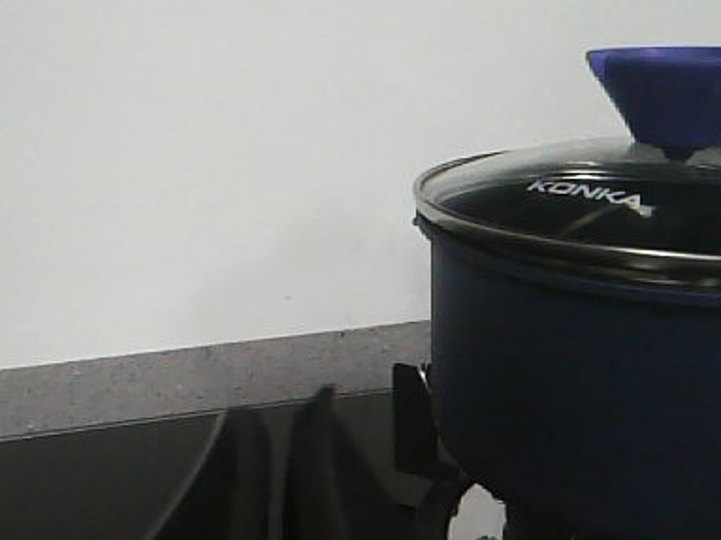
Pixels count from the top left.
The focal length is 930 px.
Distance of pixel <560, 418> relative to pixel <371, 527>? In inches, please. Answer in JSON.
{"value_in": 7.8}
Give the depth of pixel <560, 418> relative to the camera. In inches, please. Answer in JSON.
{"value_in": 10.8}
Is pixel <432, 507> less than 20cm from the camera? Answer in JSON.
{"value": false}
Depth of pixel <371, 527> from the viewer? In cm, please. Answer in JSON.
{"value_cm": 8.6}
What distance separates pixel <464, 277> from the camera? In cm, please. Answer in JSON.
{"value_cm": 29.1}
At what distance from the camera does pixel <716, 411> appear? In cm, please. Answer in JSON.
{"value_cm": 25.5}
